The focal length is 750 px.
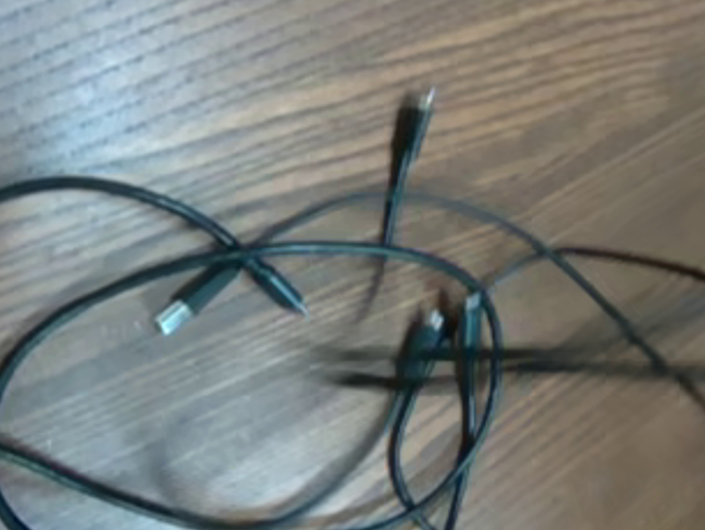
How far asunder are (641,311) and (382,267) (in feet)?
0.543

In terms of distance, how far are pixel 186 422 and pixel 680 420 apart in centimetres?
29.3

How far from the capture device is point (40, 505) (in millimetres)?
293

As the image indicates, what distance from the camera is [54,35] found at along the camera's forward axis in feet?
0.908

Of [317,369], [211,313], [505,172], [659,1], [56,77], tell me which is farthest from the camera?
[659,1]

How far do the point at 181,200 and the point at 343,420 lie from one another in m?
0.122

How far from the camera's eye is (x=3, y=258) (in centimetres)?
27.8

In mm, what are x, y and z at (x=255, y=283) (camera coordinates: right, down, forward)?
(-40, 8, 318)

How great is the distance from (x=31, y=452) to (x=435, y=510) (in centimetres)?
19.1

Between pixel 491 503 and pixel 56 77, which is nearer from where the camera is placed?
pixel 56 77

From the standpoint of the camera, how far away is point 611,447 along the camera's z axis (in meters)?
0.416

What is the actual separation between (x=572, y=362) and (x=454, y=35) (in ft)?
0.588

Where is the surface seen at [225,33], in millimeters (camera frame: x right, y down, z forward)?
(-49, -91, 301)

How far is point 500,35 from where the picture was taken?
353 millimetres

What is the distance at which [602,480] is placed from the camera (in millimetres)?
416

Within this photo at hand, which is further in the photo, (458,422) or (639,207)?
(639,207)

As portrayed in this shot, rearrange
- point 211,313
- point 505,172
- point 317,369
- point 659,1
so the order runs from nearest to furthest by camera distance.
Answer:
1. point 211,313
2. point 317,369
3. point 505,172
4. point 659,1

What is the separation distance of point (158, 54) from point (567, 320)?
0.781ft

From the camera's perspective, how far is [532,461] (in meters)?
0.393

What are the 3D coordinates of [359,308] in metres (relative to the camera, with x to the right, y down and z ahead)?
(0.004, 0.020, 0.340)

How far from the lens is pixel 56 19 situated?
27.6cm

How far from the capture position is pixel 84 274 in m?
0.290

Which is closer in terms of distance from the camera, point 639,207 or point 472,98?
point 472,98
